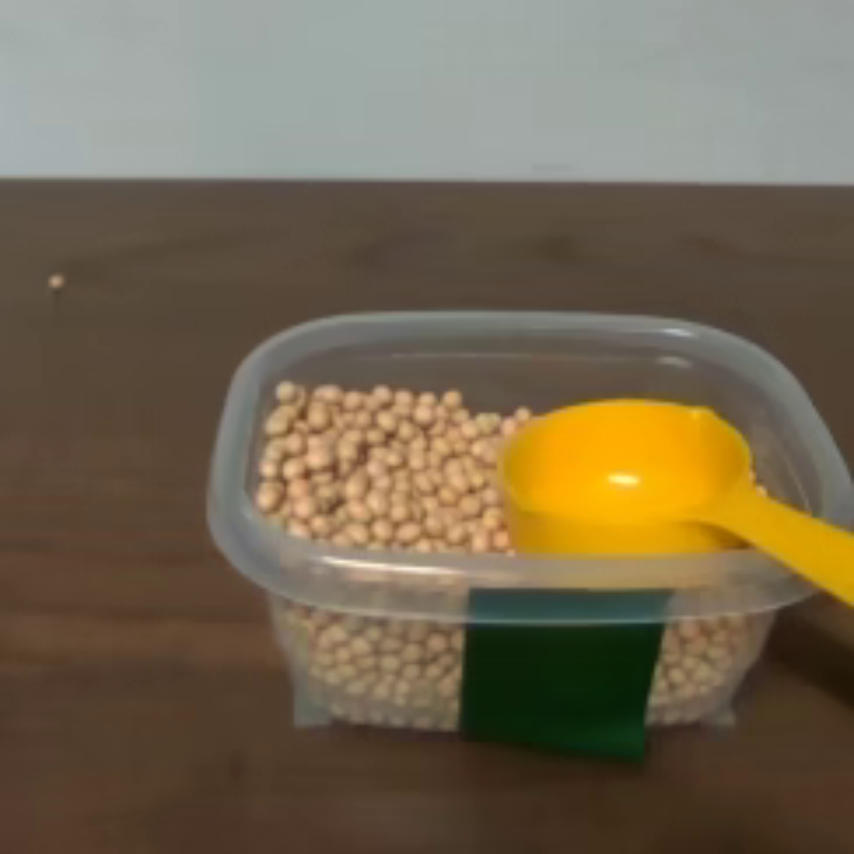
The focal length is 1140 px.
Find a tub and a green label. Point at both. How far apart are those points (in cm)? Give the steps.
Tub: pixel (386, 579), depth ~ 25.2 cm
Green label: pixel (558, 680), depth ~ 27.7 cm
Gap in the image plane ~ 5.1 cm
Depth gap = 27.7 - 25.2 = 2.5 cm
Total distance = sqrt(gap in the image plane**2 + depth gap**2) = sqrt(5.1**2 + 2.5**2) = 5.7 cm
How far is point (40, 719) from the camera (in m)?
0.30
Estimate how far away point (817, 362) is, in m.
0.47
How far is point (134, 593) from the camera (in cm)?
34.6
